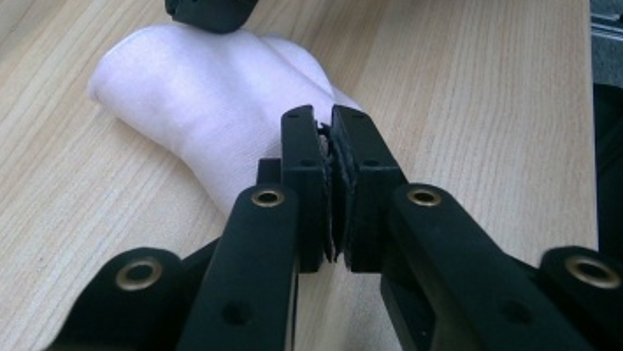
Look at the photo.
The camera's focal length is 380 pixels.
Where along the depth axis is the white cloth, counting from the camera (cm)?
approximately 11.2 cm
